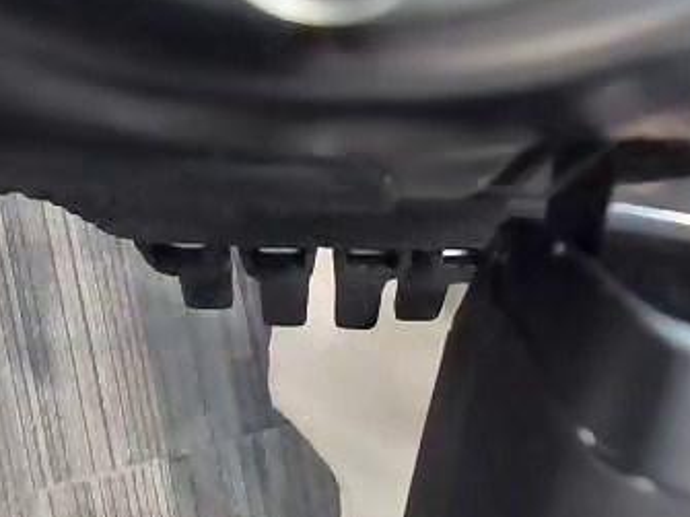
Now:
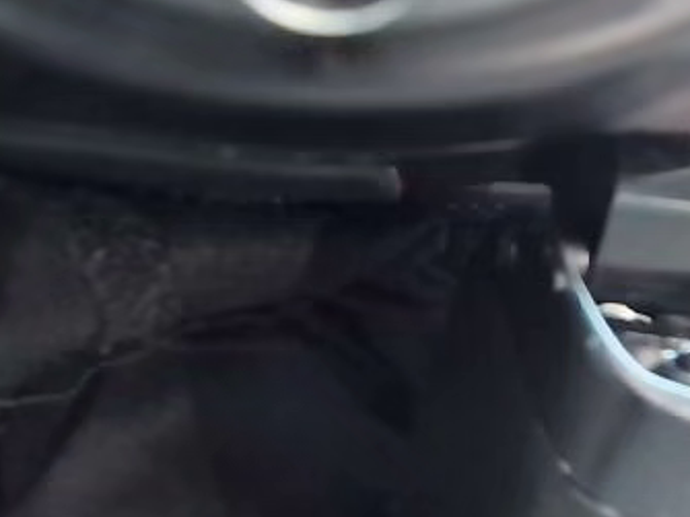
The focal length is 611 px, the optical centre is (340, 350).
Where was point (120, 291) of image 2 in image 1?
moved
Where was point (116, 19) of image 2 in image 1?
moved
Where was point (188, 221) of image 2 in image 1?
moved
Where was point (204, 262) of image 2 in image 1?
moved
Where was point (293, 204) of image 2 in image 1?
moved
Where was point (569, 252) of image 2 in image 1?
moved
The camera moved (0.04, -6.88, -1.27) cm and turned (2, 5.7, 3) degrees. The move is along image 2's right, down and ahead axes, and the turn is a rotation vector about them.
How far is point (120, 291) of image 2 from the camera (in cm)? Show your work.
Match in image 1: it moved, so can't triangulate
Depth ≈ 6.4 cm
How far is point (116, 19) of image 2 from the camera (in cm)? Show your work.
Match in image 1: it moved, so can't triangulate
Depth ≈ 5.0 cm
